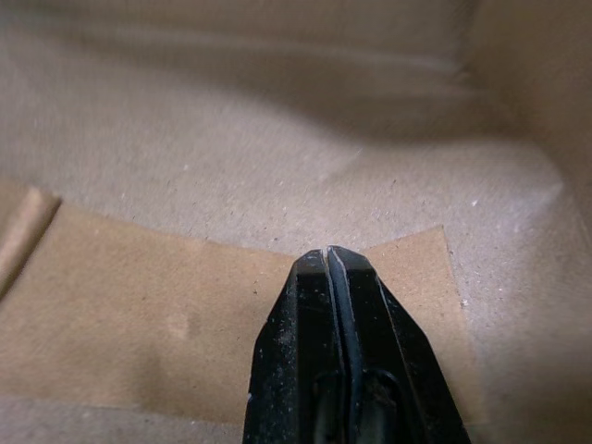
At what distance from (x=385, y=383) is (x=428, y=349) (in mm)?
12

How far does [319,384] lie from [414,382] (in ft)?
0.050

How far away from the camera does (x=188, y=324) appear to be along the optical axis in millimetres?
118

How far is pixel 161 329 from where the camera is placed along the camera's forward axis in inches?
4.57

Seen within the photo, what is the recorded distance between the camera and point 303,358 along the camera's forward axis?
61 millimetres

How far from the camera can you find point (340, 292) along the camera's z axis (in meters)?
0.074

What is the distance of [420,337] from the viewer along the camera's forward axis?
0.218ft

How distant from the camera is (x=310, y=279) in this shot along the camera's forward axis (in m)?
0.077

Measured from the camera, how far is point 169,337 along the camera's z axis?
115 mm

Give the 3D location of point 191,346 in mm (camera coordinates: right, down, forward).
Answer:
(-31, 39, 113)

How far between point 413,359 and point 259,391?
0.027 metres

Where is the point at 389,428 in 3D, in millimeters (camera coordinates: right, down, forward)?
(16, 33, 57)

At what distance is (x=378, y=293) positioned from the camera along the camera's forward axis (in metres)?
0.073

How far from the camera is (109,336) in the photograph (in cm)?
11.4

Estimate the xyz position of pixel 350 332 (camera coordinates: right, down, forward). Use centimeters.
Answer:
(1.1, 2.0, 6.6)
